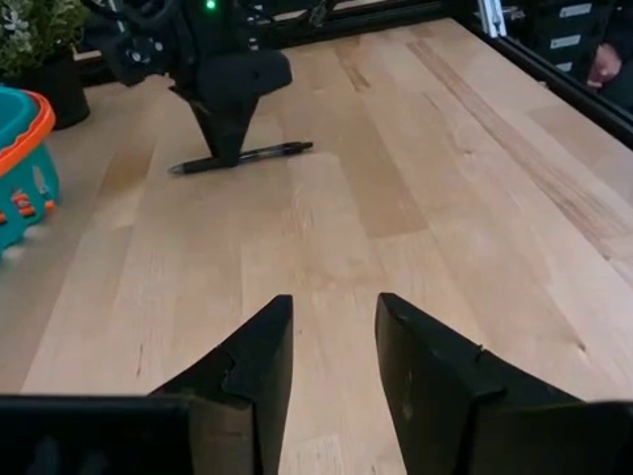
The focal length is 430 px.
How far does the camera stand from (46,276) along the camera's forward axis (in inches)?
12.91

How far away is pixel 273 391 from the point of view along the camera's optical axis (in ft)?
0.24

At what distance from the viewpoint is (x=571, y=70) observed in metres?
0.73

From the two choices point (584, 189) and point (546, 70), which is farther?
point (546, 70)

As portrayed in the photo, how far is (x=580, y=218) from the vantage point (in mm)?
309

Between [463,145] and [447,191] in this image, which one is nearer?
[447,191]

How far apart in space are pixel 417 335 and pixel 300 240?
0.810ft

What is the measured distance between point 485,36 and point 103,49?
1.608 feet

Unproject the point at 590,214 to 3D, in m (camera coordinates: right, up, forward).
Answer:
(0.193, 0.016, 0.311)

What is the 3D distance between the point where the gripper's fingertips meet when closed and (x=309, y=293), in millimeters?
177

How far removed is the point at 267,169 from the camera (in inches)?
15.87

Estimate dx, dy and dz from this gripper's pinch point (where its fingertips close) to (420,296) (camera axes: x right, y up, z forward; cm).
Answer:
(6.0, -1.7, 16.4)

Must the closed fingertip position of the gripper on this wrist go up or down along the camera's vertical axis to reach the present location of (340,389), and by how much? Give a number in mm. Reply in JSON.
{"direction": "down", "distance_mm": 63}

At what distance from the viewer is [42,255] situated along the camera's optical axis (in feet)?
1.14

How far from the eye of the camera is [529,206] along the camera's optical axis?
0.32m

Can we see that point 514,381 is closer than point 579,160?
Yes

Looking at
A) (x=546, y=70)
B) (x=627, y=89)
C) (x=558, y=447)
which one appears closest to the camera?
(x=558, y=447)

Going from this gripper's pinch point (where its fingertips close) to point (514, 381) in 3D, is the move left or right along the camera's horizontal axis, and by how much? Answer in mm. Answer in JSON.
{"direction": "right", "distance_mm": 25}

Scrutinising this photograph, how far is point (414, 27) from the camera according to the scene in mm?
638

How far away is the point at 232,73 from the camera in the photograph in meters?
0.31

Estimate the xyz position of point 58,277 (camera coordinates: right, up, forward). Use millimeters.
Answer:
(-204, -32, 325)

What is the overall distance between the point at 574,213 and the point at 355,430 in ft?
0.73

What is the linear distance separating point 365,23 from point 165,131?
0.35 m

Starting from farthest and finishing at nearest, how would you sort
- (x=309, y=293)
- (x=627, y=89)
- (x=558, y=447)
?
(x=627, y=89) → (x=309, y=293) → (x=558, y=447)

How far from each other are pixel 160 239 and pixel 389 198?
0.19 meters

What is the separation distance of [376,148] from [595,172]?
0.18 metres

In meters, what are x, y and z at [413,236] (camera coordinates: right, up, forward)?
(0.070, 0.000, 0.314)
